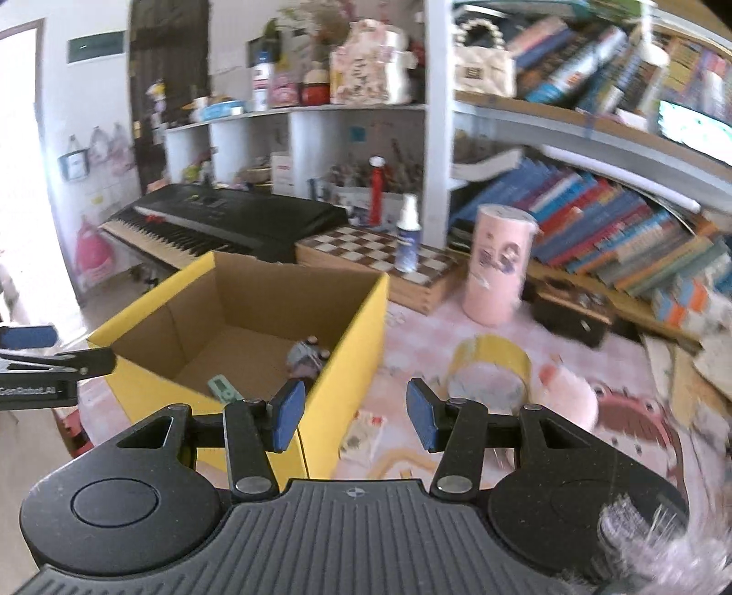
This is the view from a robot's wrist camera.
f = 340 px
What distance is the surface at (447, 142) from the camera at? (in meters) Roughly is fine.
~0.50 meters

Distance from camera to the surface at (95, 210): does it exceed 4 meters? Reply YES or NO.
NO

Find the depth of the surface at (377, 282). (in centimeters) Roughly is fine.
~34 centimeters

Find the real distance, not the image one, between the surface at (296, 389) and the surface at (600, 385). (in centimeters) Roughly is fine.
~42 centimeters

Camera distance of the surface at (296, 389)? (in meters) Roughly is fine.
~0.12 meters

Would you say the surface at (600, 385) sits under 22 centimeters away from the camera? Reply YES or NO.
NO

